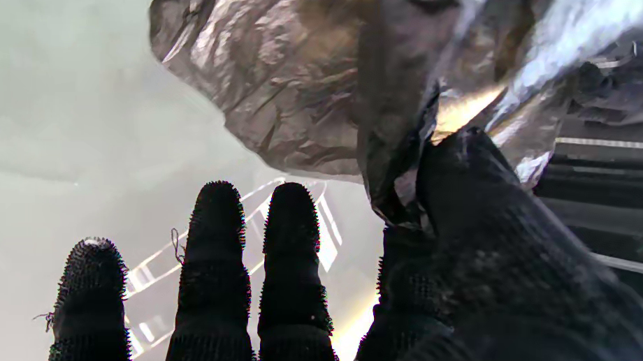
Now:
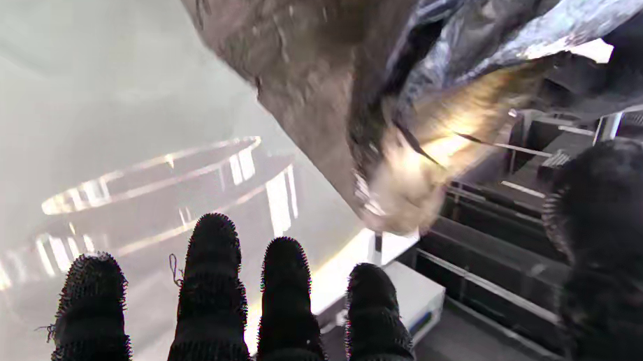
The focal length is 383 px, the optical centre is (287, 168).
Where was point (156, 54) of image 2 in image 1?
[160, 130]
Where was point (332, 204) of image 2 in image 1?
[372, 220]
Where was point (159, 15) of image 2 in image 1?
[154, 93]
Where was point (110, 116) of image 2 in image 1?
[133, 201]
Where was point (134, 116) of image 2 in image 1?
[155, 194]
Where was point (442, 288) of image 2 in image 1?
hidden
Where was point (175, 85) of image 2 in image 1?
[186, 153]
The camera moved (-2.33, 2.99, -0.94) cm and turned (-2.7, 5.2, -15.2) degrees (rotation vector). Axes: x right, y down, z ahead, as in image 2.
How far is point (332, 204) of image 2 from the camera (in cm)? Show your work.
In image 1: (372, 220)
Lens distortion: small
With the camera's turn undone = (372, 220) rotated by (2.7, -5.2, 15.2) degrees = (322, 217)
Disparity in y = 217 - 204 = 13 px
Pixels from centre = 217 - 168 = 49 px
Depth = (focal length * move down - pixels from centre * move ahead) / disparity = (383 * 2.99 - 49 * (-0.94)) / 13 = (1145.17 - (-46.06)) / 13 = 1191.23 / 13 = 91.6 cm
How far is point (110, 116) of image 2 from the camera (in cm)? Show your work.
In image 1: (133, 201)
Lens distortion: small
With the camera's turn undone = (133, 201) rotated by (2.7, -5.2, 15.2) degrees = (90, 136)
Disparity in x = 90 - 110 = -20 px
Pixels from centre = 90 - 287 = -197 px
Depth = (focal length * move right - pixels from centre * move ahead) / disparity = (383 * (-2.33) - (-197) * (-0.94)) / (-20) = (-892.39 - 185.18) / (-20) = -1077.57 / (-20) = 53.9 cm
